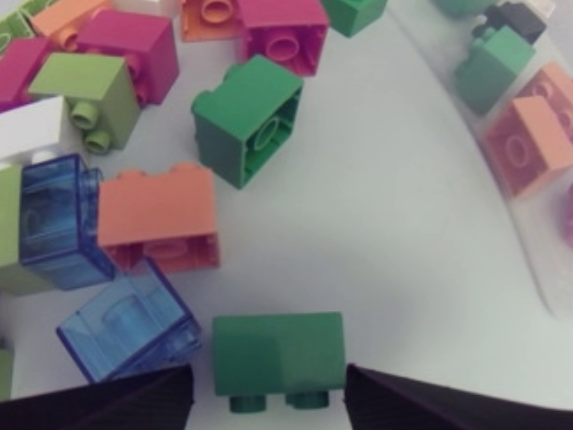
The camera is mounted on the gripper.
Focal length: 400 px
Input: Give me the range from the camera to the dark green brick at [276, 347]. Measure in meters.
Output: The dark green brick at [276, 347] sits about 0.109 m away.
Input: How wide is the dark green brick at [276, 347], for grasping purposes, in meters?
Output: roughly 0.022 m
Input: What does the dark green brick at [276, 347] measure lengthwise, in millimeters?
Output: It comes to about 37 mm.
